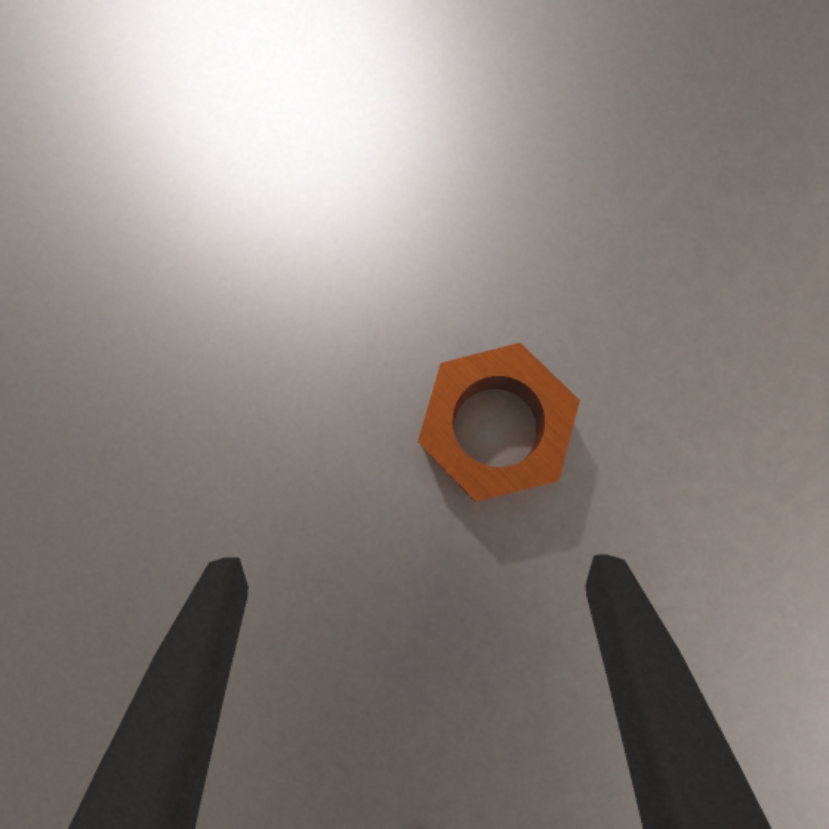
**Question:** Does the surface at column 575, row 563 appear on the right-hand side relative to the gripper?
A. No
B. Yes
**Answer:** B

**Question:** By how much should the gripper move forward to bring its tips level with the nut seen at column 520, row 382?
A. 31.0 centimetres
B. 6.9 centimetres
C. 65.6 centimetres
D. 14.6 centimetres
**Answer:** B

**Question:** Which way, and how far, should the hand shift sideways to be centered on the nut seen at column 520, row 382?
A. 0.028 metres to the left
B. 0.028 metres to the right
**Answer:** B

